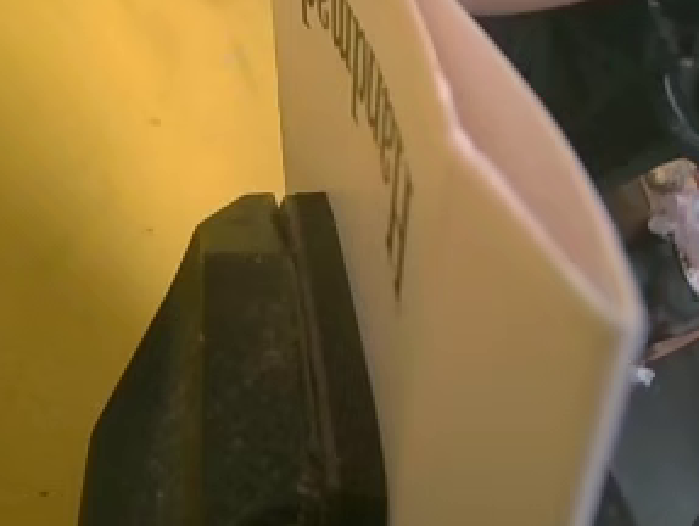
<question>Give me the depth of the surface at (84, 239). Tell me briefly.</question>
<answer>The depth is 12.6 centimeters.</answer>
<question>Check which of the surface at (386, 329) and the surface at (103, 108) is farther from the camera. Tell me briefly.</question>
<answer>That would be the surface at (103, 108).</answer>
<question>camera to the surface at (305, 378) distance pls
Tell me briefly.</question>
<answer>I'd estimate 6.5 centimeters.</answer>
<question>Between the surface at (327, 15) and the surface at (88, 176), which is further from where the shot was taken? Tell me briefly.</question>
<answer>The surface at (88, 176) is the more distant one.</answer>
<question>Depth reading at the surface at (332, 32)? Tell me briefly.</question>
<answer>7.5 centimeters or so.</answer>
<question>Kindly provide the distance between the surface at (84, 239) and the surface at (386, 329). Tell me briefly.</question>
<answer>Around 7.3 centimeters.</answer>
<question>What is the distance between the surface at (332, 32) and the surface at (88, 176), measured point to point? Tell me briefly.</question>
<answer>approx 6.6 centimeters</answer>
